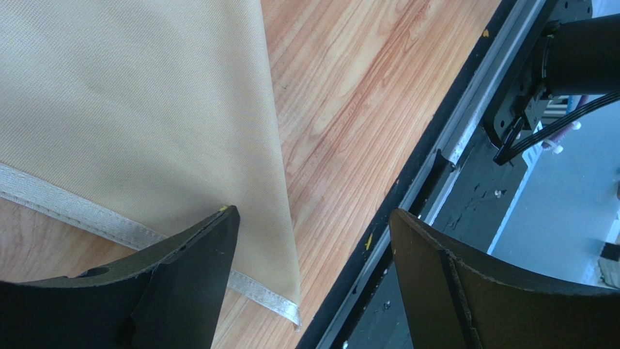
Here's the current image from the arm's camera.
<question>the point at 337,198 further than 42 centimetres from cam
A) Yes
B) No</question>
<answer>B</answer>
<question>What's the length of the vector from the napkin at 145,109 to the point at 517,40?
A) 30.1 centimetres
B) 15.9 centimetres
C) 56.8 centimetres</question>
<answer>A</answer>
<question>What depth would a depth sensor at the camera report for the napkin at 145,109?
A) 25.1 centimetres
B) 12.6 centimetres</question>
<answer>B</answer>
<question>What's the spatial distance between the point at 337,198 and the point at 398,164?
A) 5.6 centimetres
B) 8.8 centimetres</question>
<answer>A</answer>
